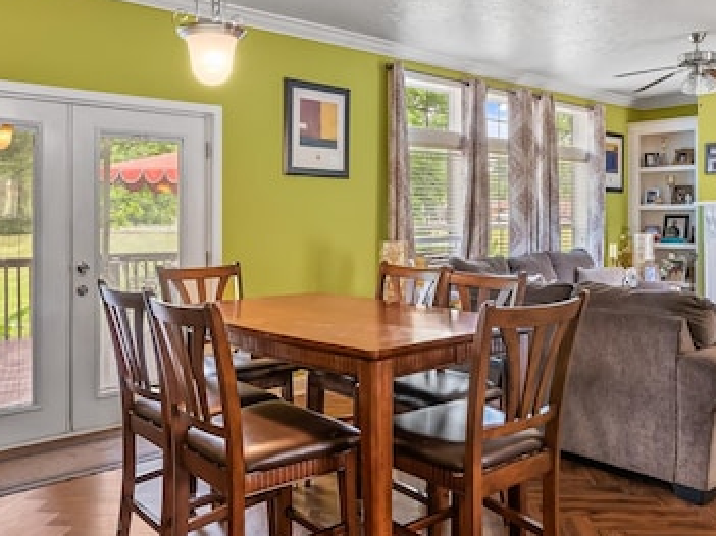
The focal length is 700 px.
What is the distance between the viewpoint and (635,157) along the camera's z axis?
8.29 metres

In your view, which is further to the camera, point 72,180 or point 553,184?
point 553,184

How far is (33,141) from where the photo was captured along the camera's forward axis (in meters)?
3.84

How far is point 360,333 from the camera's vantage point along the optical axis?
7.68ft

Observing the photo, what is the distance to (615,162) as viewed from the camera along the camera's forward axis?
26.6 feet

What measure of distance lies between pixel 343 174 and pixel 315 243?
23.4 inches

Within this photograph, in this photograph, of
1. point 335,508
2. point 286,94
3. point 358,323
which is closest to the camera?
point 358,323

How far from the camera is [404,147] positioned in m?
5.65

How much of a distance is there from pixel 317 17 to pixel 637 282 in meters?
4.13

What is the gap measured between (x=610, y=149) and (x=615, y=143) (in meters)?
0.12

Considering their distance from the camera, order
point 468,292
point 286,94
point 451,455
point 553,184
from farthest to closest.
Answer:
point 553,184, point 286,94, point 468,292, point 451,455

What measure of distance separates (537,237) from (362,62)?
2.65 metres

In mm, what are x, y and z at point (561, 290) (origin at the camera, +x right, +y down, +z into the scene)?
(932, 97, 3219)

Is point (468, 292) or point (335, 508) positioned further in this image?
point (468, 292)

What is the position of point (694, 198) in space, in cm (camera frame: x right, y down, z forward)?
(379, -79, 784)

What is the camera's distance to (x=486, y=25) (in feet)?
16.2

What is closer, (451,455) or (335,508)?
(451,455)

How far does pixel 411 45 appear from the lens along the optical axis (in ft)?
18.4

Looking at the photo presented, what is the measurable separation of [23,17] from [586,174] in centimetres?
589

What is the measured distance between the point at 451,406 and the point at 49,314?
254 cm

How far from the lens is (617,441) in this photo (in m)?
3.49

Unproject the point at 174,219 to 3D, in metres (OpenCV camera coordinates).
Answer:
(-1.16, -0.32, 4.44)

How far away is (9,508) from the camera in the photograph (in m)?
3.19
